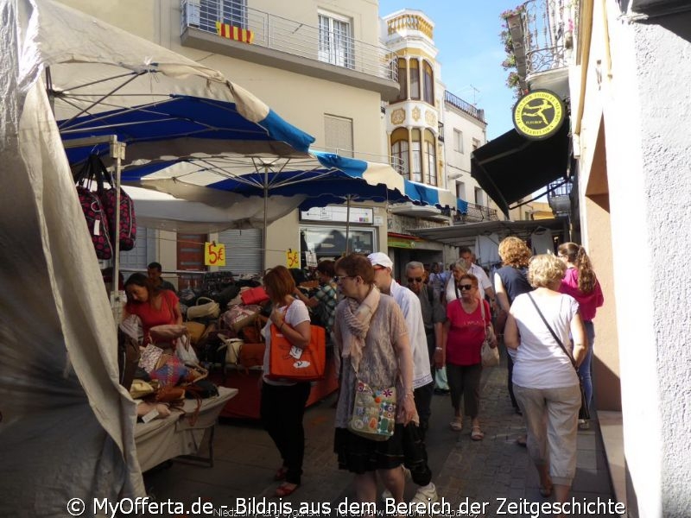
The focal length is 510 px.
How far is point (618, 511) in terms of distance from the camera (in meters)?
3.19

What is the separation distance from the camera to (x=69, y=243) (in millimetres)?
2680

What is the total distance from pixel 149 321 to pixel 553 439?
3.54m

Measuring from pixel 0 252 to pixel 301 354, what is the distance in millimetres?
2113

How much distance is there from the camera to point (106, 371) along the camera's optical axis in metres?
2.75

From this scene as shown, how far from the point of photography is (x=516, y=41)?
10852 millimetres

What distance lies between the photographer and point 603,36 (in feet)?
10.0

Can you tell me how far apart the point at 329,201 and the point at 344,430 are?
623 cm

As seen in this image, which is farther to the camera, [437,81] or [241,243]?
[437,81]

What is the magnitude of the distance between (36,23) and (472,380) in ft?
15.0

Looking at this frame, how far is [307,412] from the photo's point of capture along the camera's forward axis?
20.1 feet

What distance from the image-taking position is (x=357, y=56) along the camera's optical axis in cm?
1744

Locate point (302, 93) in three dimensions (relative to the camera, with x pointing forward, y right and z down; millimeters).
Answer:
(15922, -1328, -5138)

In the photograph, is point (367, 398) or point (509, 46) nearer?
point (367, 398)

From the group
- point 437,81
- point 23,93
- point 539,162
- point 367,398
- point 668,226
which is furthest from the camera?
point 437,81

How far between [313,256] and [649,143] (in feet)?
42.1

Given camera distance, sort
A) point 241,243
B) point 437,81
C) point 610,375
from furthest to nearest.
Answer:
point 437,81
point 241,243
point 610,375

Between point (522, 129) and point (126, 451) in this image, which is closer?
point (126, 451)

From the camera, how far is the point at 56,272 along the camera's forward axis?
2674mm

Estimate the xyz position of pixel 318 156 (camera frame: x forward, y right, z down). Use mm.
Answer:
(5625, -299, -1123)

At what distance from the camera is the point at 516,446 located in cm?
485

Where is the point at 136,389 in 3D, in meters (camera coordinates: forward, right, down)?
(3.45, -1.40, 0.88)

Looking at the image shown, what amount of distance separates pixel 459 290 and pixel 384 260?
1.60m
